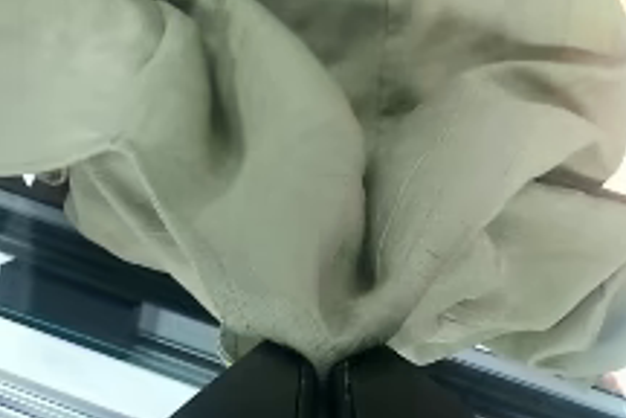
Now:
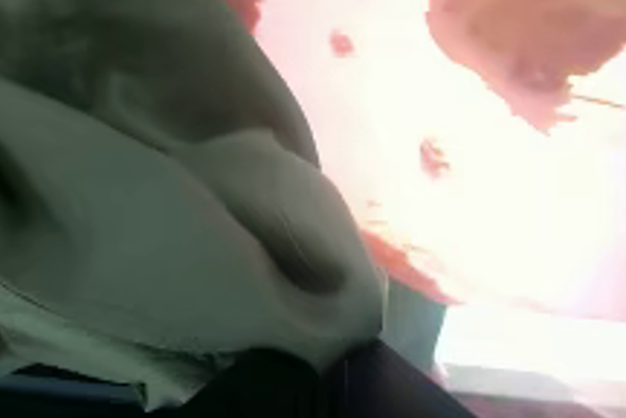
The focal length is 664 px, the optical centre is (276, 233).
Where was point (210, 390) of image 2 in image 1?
on the gripper
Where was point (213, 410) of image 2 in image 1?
on the gripper
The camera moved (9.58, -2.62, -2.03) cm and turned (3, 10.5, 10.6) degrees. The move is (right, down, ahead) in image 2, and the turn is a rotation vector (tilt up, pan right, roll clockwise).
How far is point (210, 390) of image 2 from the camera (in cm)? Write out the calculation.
Same point in image 1: it moves with the camera, so can't triangulate
Depth ≈ 14.4 cm
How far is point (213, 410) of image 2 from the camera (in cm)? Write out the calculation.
Same point in image 1: it moves with the camera, so can't triangulate
Depth ≈ 13.4 cm
